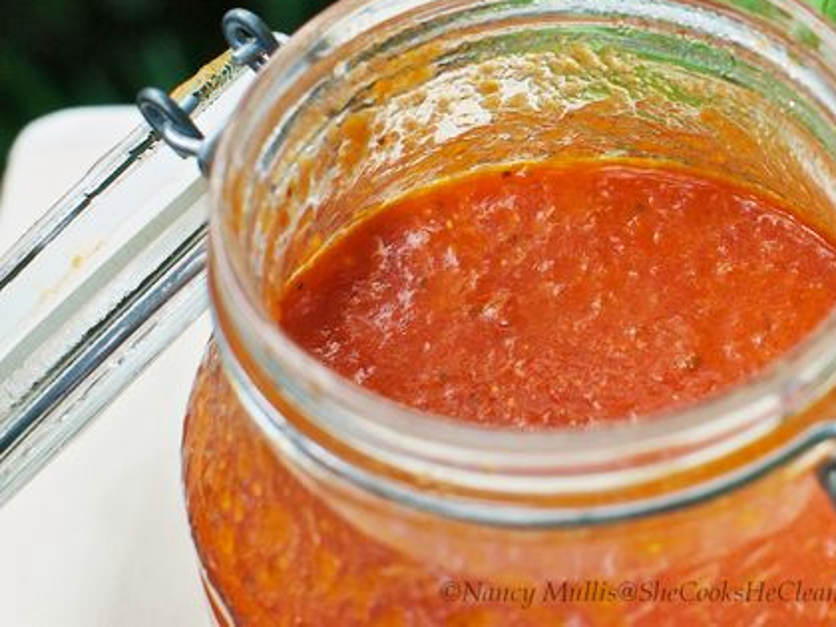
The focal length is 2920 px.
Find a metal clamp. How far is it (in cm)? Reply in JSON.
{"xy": [178, 114], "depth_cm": 47.2}
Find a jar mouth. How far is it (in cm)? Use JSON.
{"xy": [562, 444], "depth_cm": 40.4}
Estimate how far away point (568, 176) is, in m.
0.504
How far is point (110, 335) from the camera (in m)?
0.485
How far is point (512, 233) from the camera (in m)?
0.492
